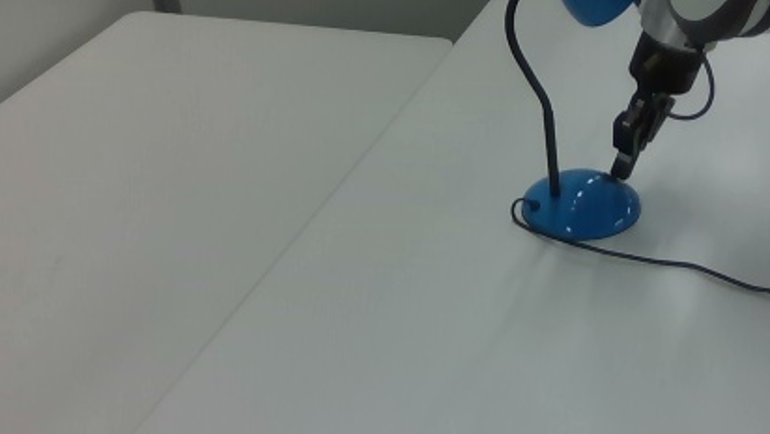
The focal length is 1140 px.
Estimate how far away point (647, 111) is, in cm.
126.5
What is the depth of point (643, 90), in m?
1.254
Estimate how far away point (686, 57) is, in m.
1.231
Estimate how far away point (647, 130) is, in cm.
129.4
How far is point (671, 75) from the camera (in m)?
1.237
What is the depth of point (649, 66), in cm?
124.1
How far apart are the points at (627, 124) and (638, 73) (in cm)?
5.6
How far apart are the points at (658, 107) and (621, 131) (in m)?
0.051
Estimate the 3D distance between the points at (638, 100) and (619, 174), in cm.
11.2
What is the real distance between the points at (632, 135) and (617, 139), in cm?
3.2
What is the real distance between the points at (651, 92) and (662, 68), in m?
0.030
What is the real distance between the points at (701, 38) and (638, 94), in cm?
17.1
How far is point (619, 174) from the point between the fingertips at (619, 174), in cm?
0.7
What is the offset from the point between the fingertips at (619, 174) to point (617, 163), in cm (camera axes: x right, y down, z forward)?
-0.5, -1.1, -1.9
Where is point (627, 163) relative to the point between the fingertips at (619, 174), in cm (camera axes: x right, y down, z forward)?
0.5, -1.0, -2.6
